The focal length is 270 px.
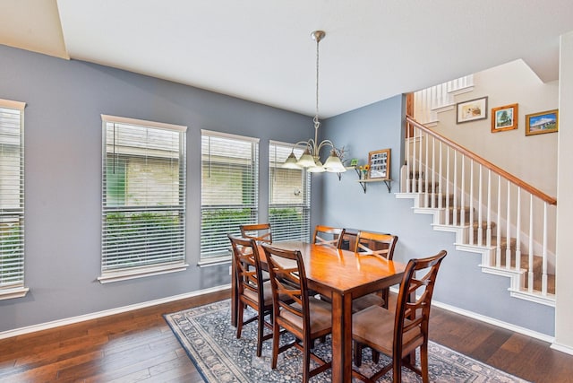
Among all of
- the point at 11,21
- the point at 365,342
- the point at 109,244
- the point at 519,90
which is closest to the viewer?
the point at 365,342

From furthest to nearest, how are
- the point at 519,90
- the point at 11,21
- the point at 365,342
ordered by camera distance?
1. the point at 519,90
2. the point at 11,21
3. the point at 365,342

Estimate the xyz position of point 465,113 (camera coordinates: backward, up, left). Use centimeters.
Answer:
(-418, 121, -278)

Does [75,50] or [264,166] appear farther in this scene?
[264,166]

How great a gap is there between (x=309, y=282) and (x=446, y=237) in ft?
7.63

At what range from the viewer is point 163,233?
3.39 metres

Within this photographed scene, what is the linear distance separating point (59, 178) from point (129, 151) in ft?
2.34

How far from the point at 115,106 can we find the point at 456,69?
3.87 meters

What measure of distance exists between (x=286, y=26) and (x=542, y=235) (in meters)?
3.92

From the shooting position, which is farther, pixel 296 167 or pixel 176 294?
pixel 176 294

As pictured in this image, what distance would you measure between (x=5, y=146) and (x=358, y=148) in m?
4.28

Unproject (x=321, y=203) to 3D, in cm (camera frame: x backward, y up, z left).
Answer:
(-504, -22, -66)

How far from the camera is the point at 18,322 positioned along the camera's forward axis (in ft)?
8.58

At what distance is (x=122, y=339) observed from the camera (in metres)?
2.54

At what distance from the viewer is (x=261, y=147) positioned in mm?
4227

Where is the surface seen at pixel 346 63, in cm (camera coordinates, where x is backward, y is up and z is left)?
(-292, 139, -65)

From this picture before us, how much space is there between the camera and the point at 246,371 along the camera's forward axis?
207 cm

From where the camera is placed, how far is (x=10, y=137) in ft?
8.52

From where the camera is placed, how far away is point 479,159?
3.04 meters

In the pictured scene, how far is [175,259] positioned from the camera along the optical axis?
3469mm

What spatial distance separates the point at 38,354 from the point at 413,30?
4.25 m

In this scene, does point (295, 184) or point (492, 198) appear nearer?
point (492, 198)

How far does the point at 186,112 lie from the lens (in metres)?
3.55
